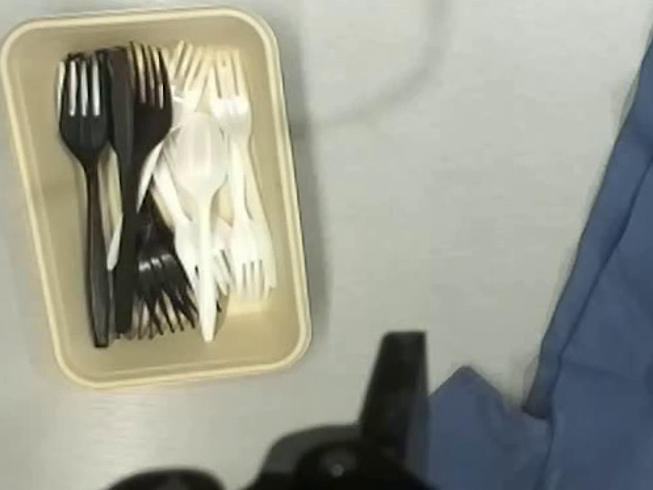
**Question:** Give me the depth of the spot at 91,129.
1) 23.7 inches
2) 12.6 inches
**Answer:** 1) 23.7 inches

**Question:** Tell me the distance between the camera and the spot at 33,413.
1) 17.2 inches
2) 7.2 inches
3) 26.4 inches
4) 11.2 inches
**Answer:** 3) 26.4 inches

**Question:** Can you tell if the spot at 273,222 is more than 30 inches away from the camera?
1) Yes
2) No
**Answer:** 2) No

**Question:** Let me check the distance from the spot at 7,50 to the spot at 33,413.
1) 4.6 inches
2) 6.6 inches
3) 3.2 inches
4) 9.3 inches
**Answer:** 4) 9.3 inches

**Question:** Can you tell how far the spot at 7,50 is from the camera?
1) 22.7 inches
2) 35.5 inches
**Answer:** 1) 22.7 inches

